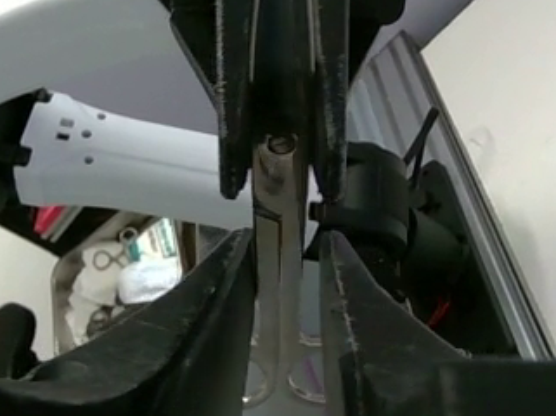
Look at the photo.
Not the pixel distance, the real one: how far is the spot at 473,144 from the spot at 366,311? 51.6 centimetres
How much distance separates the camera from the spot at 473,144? 58.4 centimetres
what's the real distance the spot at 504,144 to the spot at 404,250 14.8 centimetres
